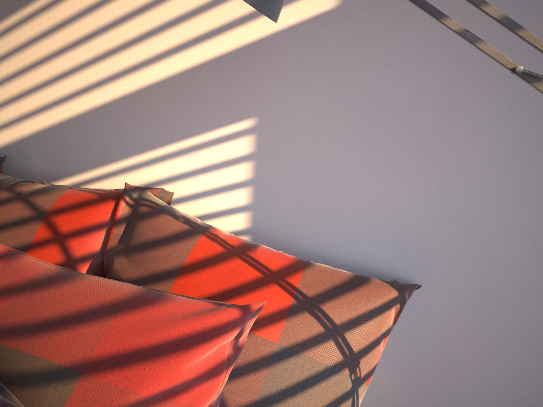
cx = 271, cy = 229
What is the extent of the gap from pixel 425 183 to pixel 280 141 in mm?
376

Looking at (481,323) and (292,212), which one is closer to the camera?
(481,323)

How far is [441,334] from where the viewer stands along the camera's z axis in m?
1.17

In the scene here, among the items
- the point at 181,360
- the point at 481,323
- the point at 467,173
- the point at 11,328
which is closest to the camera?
the point at 181,360

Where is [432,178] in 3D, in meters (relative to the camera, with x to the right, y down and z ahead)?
(0.37, -0.12, 1.09)

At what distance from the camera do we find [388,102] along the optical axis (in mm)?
1081

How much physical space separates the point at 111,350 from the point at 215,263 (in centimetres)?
32

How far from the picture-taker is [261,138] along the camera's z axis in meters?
1.23

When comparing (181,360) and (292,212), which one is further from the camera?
(292,212)

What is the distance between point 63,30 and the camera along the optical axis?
141cm

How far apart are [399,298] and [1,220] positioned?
103 cm

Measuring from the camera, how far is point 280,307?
0.99 m

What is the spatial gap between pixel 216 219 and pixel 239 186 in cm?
13

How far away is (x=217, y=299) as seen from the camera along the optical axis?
3.25 feet

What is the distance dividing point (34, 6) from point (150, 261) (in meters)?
0.95

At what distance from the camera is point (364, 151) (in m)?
1.13

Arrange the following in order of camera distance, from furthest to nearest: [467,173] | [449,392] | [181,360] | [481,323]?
[449,392], [481,323], [467,173], [181,360]

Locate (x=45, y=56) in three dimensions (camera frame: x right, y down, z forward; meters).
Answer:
(-0.71, -0.54, 1.46)

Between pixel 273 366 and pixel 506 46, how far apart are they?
80 cm

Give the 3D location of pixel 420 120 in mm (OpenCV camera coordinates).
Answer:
(338, -247, 1064)

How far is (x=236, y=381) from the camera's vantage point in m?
0.92

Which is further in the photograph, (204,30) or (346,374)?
(204,30)

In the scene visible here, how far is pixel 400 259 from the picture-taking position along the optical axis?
1166 mm
